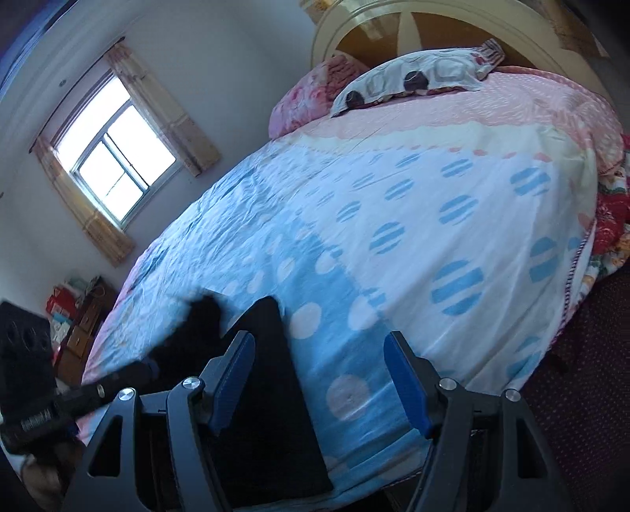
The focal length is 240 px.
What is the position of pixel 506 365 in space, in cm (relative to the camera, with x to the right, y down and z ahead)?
(8.6, 4.3, 7.9)

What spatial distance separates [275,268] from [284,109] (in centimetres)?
118.6

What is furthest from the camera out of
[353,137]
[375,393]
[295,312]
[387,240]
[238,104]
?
[238,104]

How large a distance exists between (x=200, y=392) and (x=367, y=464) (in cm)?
9.9

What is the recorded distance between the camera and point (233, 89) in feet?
5.594

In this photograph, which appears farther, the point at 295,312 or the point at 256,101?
the point at 256,101

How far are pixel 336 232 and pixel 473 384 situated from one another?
0.579 ft

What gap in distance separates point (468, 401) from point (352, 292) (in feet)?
0.371

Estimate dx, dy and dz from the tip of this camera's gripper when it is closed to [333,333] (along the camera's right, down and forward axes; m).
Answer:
(0.010, 0.005, 0.031)

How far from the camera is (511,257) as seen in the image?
0.092 metres

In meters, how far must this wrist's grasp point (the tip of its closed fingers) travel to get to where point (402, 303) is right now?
0.051

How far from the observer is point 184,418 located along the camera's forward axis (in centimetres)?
5.3

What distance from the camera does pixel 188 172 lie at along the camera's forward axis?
6.370 feet

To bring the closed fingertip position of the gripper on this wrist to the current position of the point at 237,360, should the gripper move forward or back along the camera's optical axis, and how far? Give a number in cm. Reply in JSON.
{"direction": "back", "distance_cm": 4.0}

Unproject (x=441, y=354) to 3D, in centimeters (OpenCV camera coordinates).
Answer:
(6.1, 4.1, 10.3)

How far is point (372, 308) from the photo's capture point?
0.479ft

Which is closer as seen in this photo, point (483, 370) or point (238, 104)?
point (483, 370)

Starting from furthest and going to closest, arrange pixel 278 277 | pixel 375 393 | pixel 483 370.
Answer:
pixel 278 277 > pixel 375 393 > pixel 483 370

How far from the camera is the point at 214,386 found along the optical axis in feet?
0.232

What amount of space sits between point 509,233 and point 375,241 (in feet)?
0.329

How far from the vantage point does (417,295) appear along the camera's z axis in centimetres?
12.6

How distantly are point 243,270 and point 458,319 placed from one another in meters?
0.282

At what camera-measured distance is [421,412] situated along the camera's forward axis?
0.065 meters

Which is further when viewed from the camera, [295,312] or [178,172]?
[178,172]

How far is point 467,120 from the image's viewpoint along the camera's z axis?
0.208 metres

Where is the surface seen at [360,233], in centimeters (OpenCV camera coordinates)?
(3.6, -3.2, 20.0)

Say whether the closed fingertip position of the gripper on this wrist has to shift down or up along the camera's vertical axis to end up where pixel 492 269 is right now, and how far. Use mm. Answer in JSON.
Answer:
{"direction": "up", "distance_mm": 38}
